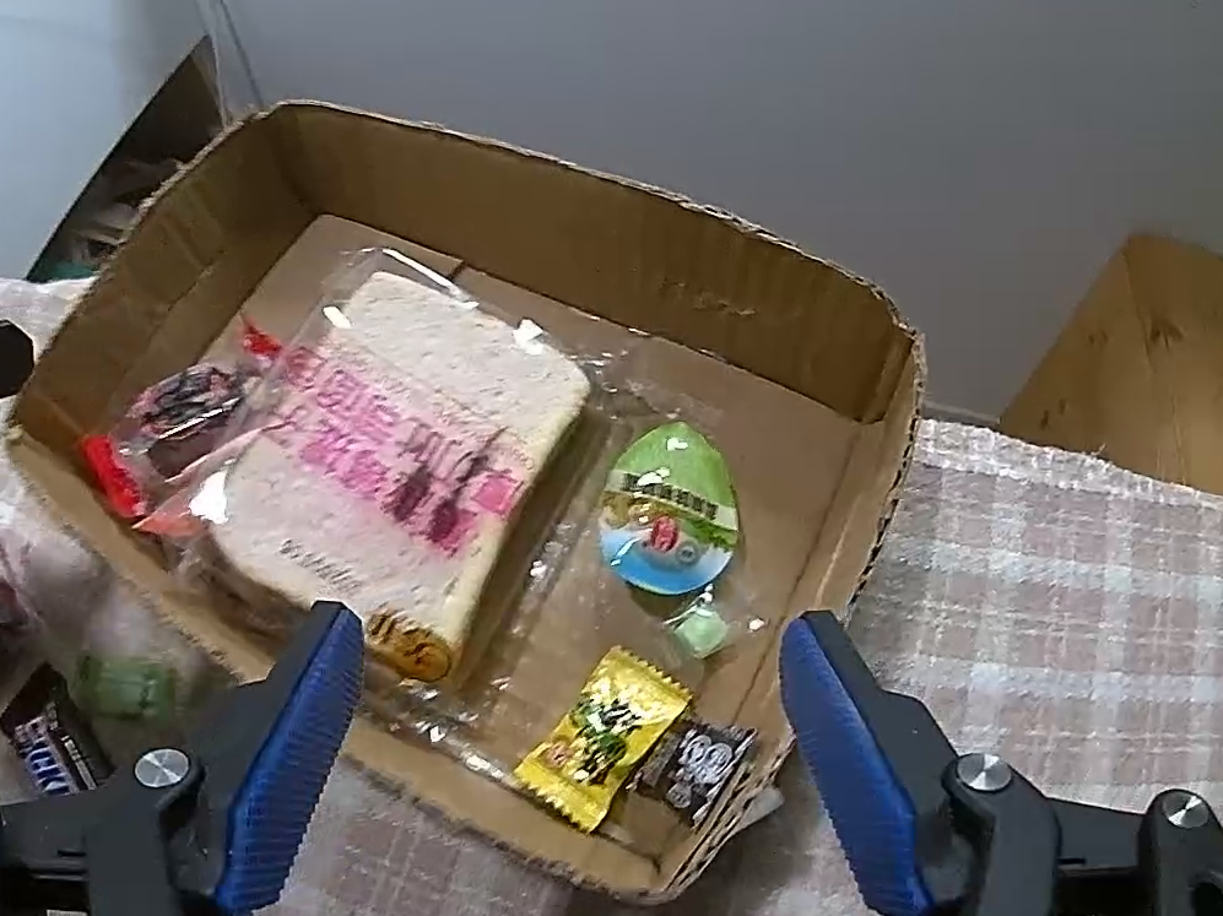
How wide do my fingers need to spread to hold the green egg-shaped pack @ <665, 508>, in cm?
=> 4.0 cm
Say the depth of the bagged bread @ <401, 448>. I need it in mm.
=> Roughly 205 mm from the viewpoint.
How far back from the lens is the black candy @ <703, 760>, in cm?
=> That's 16.7 cm.
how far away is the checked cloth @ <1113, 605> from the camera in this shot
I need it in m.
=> About 0.203 m.
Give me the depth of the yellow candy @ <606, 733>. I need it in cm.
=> 19.2 cm or so.
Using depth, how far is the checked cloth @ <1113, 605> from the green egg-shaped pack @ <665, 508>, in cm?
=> Close to 16.3 cm.
